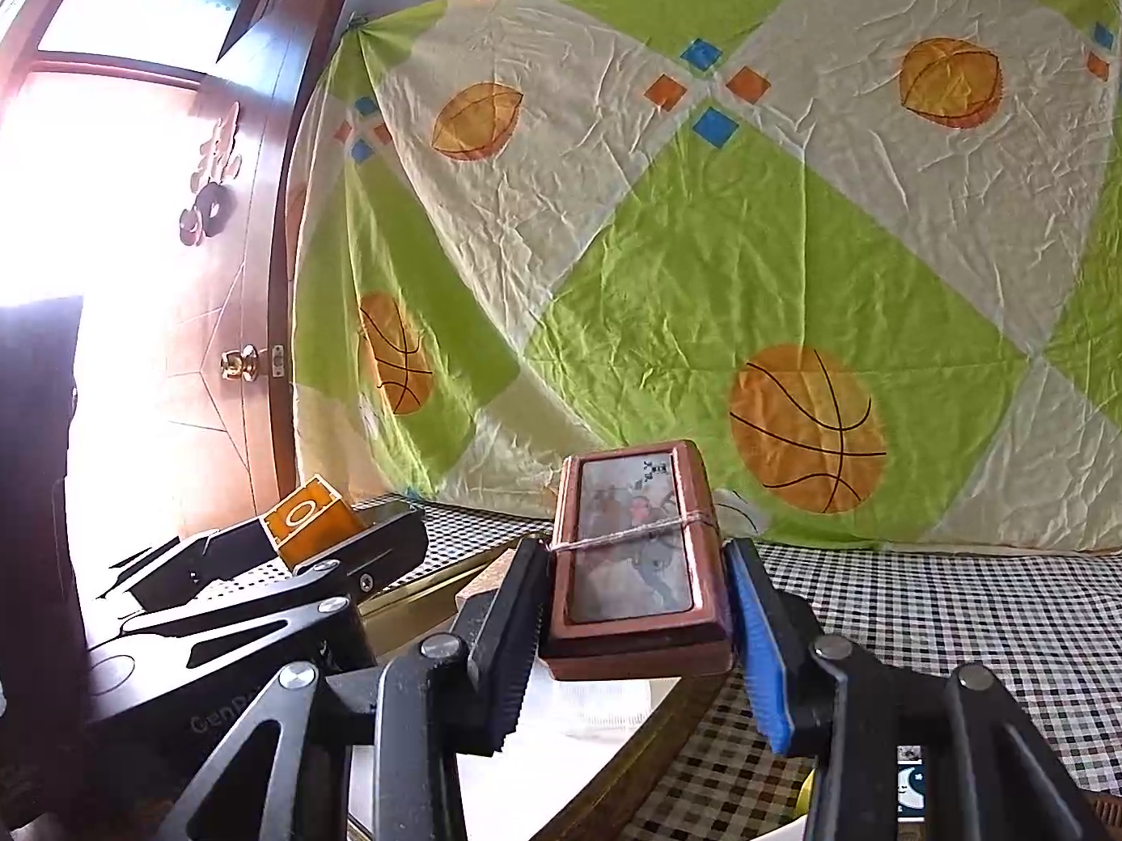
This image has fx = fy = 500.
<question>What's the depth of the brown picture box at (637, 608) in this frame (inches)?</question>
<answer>4.0 in</answer>
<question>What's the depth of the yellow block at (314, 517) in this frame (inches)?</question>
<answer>5.5 in</answer>
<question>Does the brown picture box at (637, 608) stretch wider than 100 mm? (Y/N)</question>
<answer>N</answer>
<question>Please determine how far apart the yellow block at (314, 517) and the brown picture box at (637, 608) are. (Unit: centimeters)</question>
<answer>11.4 cm</answer>
